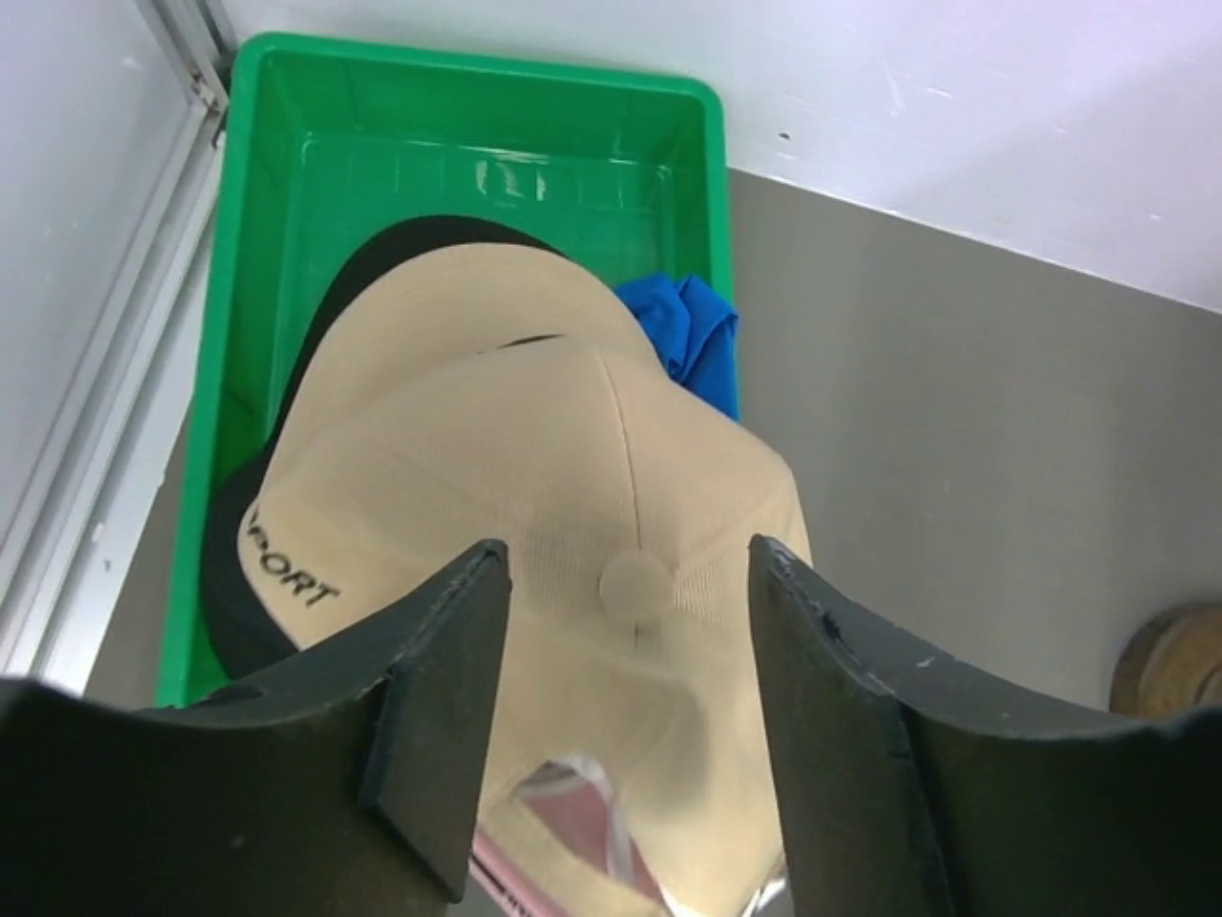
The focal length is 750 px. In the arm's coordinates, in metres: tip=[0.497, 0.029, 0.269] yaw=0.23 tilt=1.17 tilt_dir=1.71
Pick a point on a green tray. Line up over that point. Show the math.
Green tray: at (354, 138)
Going straight down, the gripper lands at: (595, 582)
Offset right in the image ≈ -0.116 m
Offset up in the image ≈ 0.274 m
Image right, in the arm's axes = (cos(yaw), sin(yaw)) = (cos(0.23), sin(0.23)) = (0.974, 0.228)
Image up, in the arm's axes = (-sin(yaw), cos(yaw)) = (-0.228, 0.974)
Move = offset right · image right + offset up · image up = -0.116 · (0.974, 0.228) + 0.274 · (-0.228, 0.974) = (-0.175, 0.240) m
Target = tip + move = (0.497, 0.029) + (-0.175, 0.240) = (0.322, 0.269) m
Distance to move = √((-0.175)² + 0.240²) = 0.297 m
Lined up already (within 0.02 m)? 0.297 ≥ 0.02, so no
